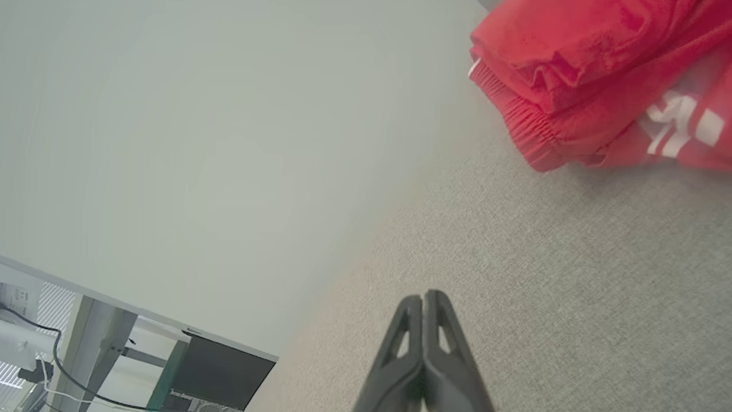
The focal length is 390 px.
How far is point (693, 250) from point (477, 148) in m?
0.217

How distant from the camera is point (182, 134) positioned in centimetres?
79.8

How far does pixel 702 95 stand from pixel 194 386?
1.643m

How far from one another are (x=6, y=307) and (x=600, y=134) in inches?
53.38

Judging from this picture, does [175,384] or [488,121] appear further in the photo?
[175,384]

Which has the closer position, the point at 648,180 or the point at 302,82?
the point at 648,180

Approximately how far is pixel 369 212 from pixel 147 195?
0.436 m

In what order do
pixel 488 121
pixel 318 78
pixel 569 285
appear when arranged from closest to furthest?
pixel 569 285 < pixel 488 121 < pixel 318 78

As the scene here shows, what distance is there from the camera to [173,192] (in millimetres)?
841

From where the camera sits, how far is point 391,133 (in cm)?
82.0

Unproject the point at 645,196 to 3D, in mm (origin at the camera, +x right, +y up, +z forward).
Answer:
(135, 6, 176)

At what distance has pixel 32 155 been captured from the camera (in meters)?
0.780

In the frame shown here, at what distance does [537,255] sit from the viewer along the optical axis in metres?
0.216

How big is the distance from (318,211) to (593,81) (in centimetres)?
74.7

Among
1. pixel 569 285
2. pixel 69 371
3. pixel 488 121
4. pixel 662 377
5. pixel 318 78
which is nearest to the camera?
pixel 662 377

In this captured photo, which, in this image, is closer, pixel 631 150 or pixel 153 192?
pixel 631 150

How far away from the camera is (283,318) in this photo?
98.4 centimetres

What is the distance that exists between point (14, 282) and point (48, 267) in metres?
0.240

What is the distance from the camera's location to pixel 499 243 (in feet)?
0.823

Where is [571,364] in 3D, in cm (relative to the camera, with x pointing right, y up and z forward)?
(9.6, -7.4, 16.5)

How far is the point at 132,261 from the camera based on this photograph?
2.940 feet

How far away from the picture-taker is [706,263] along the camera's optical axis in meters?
0.138

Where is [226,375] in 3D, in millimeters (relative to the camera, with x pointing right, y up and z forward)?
(-544, -659, 1521)
